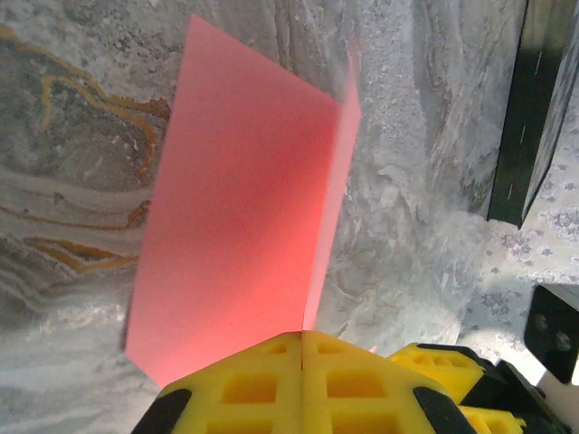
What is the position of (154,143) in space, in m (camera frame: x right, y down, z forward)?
(-0.038, -0.020, 0.095)

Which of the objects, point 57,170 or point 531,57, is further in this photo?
point 531,57

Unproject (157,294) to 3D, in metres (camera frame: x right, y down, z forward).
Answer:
(-0.042, 0.024, 0.110)

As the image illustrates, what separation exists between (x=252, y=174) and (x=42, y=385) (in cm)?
8.5

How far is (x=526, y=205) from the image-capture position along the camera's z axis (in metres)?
0.474

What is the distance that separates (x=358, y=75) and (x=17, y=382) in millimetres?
161

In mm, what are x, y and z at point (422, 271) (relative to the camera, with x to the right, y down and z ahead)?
(120, 50, 329)

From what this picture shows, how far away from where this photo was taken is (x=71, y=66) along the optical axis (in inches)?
2.99

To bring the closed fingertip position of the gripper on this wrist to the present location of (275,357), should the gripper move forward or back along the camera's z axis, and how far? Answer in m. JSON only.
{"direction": "back", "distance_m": 0.018}

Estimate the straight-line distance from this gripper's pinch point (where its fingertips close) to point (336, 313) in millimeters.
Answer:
124

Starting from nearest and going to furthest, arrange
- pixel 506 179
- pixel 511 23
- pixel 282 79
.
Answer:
1. pixel 282 79
2. pixel 511 23
3. pixel 506 179

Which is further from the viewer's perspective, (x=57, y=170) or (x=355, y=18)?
(x=355, y=18)

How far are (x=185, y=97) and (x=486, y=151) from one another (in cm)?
38.0

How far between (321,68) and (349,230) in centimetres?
8.9

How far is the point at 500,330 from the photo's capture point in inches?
25.60

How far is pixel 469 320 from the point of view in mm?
676

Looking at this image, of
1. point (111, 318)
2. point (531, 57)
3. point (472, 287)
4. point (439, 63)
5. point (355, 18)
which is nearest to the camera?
point (111, 318)

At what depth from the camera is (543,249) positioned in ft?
2.005

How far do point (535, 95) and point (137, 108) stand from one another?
433 mm

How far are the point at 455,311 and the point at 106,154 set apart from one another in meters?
0.548

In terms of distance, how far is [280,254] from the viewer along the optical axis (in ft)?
0.499

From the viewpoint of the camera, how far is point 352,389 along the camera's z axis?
0.072 meters

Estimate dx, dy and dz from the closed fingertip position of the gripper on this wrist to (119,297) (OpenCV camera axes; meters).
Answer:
(-0.051, -0.012, 0.008)

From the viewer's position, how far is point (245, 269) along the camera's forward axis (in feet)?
0.452

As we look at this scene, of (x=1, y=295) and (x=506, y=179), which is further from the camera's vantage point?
(x=506, y=179)

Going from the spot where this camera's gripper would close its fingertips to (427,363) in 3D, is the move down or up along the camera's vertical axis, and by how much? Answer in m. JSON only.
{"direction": "down", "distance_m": 0.052}

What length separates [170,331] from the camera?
0.387 feet
